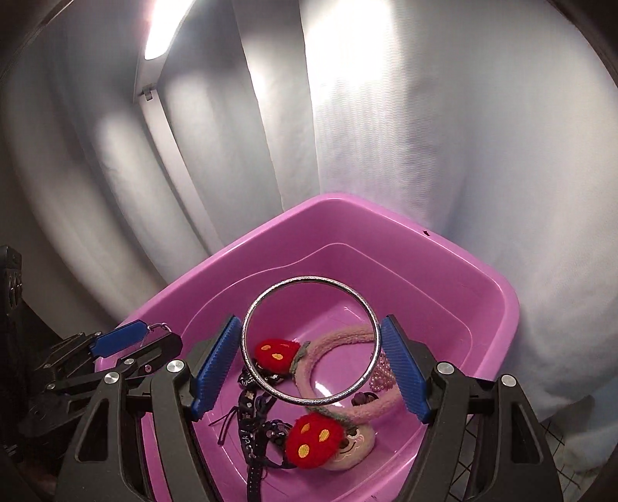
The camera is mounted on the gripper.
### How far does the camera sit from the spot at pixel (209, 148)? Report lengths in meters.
0.300

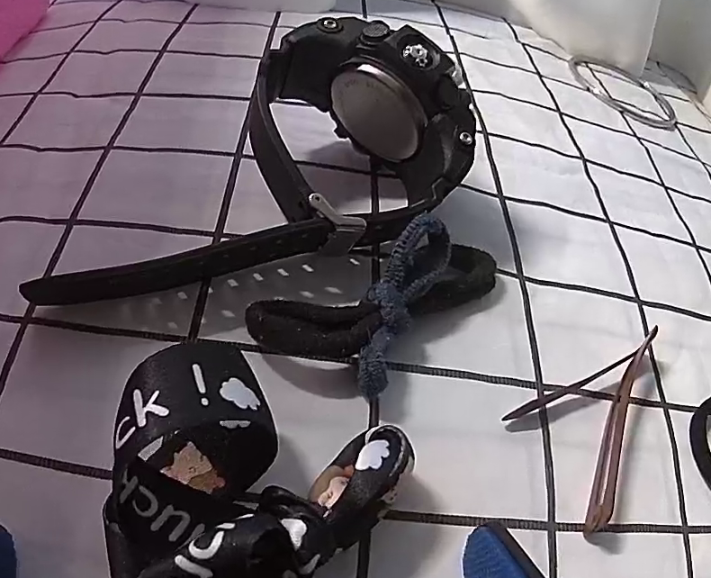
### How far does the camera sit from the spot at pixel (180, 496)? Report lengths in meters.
0.088

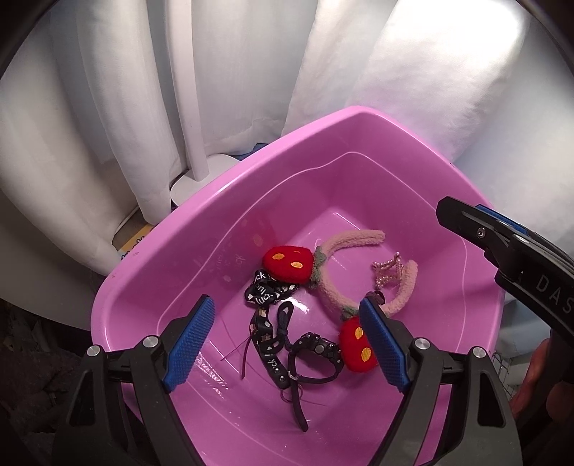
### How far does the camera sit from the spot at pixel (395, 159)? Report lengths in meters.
0.245

